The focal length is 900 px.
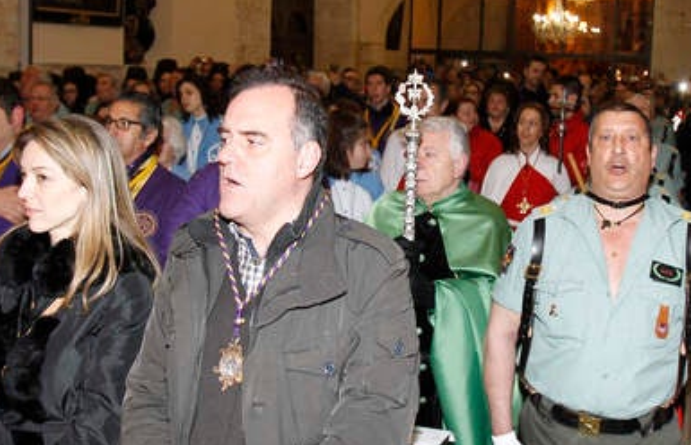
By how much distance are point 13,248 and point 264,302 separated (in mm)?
912

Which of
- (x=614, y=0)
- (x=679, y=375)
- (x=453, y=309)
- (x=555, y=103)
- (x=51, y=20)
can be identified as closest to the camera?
(x=679, y=375)

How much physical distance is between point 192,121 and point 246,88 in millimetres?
5256

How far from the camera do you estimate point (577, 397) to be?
105 inches

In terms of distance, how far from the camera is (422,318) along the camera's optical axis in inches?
128

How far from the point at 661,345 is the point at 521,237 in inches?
20.8

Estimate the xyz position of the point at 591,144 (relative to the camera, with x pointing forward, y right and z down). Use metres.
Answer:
(2.71, 0.76, -0.24)

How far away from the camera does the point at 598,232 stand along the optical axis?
2.72m

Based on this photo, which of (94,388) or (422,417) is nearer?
(94,388)

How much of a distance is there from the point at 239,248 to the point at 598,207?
122cm

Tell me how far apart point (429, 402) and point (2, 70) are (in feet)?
22.9

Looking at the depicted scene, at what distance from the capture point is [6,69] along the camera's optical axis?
8975 millimetres

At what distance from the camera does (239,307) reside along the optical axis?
2.04m

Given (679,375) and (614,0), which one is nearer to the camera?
(679,375)

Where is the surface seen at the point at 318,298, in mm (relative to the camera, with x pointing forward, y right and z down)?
(1908, -55, 161)

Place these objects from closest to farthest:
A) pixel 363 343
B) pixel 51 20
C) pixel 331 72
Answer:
pixel 363 343
pixel 51 20
pixel 331 72

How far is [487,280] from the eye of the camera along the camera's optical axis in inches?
136

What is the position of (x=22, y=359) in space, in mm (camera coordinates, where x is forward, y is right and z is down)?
(2319, -813, 346)

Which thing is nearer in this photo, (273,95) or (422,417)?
(273,95)

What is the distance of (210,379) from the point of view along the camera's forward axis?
2.01 m

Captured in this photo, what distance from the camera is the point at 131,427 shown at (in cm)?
208

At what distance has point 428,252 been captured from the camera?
3408mm

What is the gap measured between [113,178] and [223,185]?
63 cm
